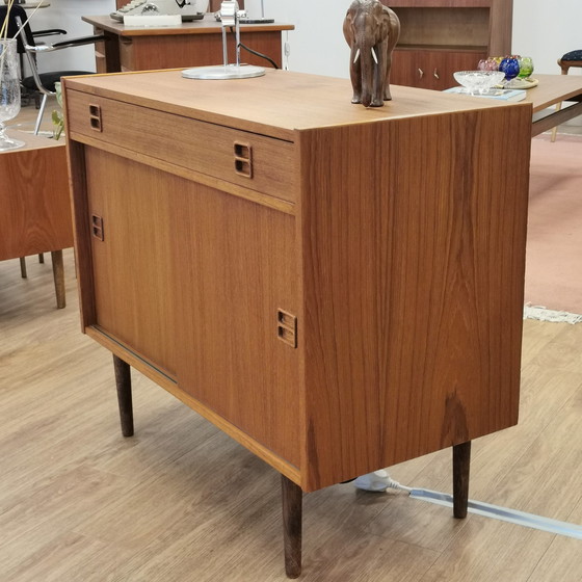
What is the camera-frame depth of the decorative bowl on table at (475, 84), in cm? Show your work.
Opposite edges: (453, 78), (504, 78)
Actual span across the line of sight ~ 24.2 cm
Span in the image = 504 - 453 = 51 px
Focal length ~ 930 px
Distance = focal length * actual span / span in the image = 930 * 24.2 / 51 = 441.3 cm
